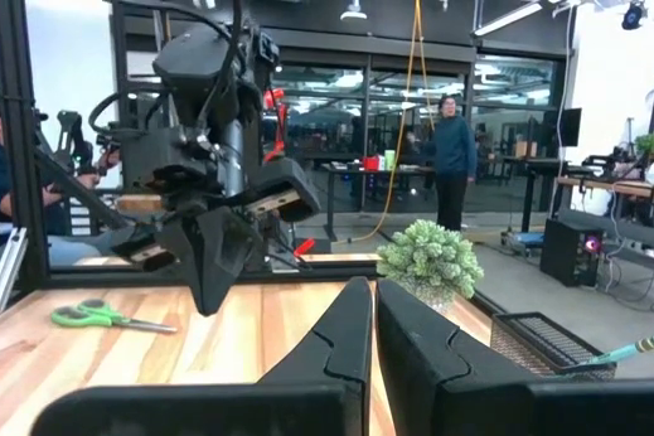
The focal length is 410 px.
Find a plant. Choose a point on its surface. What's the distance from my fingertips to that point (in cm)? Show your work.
Where the fingertips would meet: at (383, 293), depth ≈ 10.9 cm
Plant: at (429, 262), depth ≈ 56.5 cm
Forward = object depth − fingertip depth = 56.5 − 10.9 = 45.6 cm
Right of the fingertips ≈ 10.8 cm
Down from the fingertips ≈ 3.6 cm
Distance = √(forward² + right² + down²) = √(45.6² + 10.8² + 3.6²) = 47.0 cm
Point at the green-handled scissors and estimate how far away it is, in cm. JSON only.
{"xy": [90, 314], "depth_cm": 57.6}
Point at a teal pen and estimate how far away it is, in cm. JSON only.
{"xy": [644, 345], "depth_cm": 30.6}
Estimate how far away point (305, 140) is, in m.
4.762
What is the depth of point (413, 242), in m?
0.594
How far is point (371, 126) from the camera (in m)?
4.849
